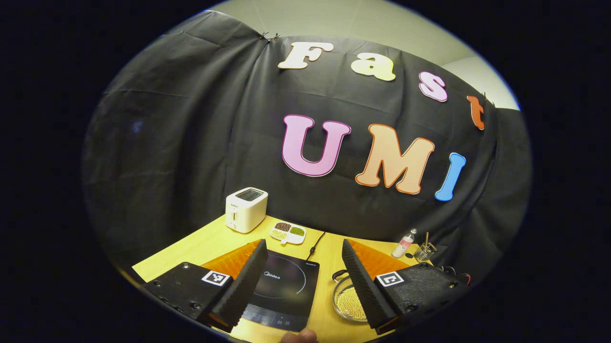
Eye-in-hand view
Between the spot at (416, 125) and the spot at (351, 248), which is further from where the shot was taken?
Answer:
The spot at (416, 125)
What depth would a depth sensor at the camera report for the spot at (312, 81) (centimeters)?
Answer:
Roughly 62.5 cm
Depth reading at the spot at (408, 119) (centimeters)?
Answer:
Roughly 53.9 cm
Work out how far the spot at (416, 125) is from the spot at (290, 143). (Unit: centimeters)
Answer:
Roughly 60.8 cm
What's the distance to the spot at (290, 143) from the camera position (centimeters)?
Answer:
Roughly 69.2 cm
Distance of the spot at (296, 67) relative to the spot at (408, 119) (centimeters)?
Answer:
Roughly 64.8 cm
